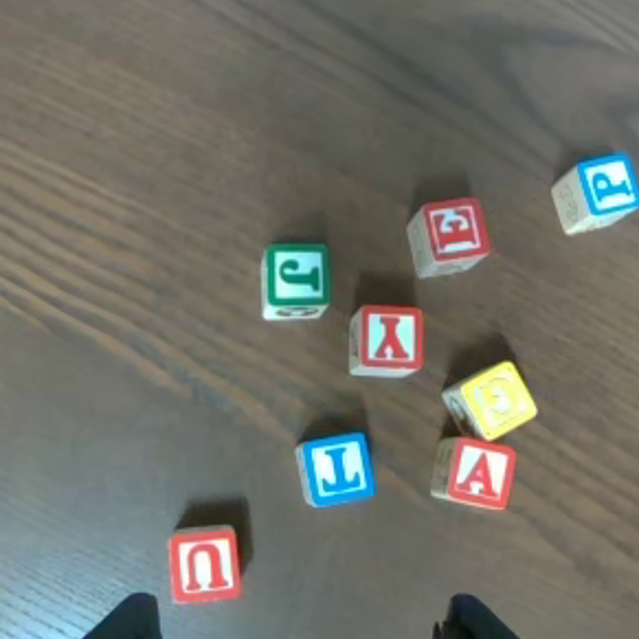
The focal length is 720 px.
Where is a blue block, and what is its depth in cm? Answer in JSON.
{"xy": [337, 462], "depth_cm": 33.3}
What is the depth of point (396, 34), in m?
0.40
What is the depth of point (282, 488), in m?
0.36
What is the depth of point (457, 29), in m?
0.40
